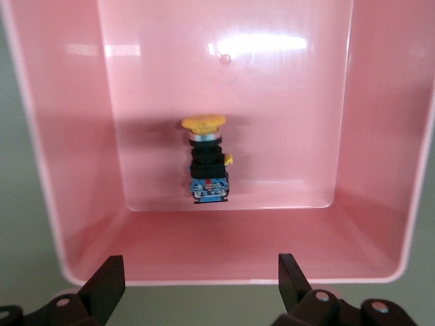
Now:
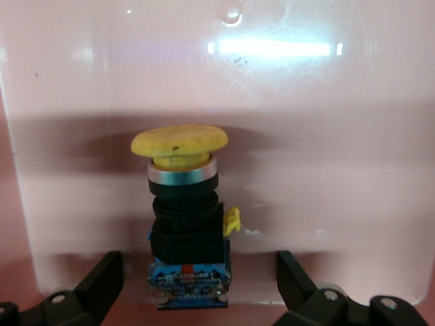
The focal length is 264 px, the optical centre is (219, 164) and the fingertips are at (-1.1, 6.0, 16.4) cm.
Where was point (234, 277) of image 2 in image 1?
[231, 190]
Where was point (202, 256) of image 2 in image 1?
[214, 174]
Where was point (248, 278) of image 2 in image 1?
[238, 191]
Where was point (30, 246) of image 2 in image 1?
[122, 182]
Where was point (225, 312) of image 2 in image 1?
[226, 207]
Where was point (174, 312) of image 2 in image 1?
[202, 205]
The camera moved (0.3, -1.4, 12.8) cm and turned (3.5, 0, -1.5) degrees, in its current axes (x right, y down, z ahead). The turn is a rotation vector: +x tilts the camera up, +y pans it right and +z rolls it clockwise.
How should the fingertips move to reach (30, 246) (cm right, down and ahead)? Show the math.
Same point in image 1: (122, 182)
Lens distortion: small
With the camera's turn undone = (122, 182) rotated by (-3.5, 0, 1.5) degrees = (121, 196)
Shift in x = 121 - 30 = 91 px
Pixels from centre = 121 - 219 = -98 px
Depth = (focal length * move right - pixels from centre * move ahead) / shift = (264 * 0.3 - (-98) * 12.8) / 91 = (79.2 - (-1254.4)) / 91 = 1333.6 / 91 = 14.7 cm
Right of the camera ~ -10.7 cm
Down from the camera ~ 4.6 cm
Offset = (right, down, depth) - fingertips = (-10.7, 4.6, 14.7) - (-1.1, 6.0, 16.4) = (-9.6, -1.4, -1.7) cm
Would the fingertips close on that exact spot? no
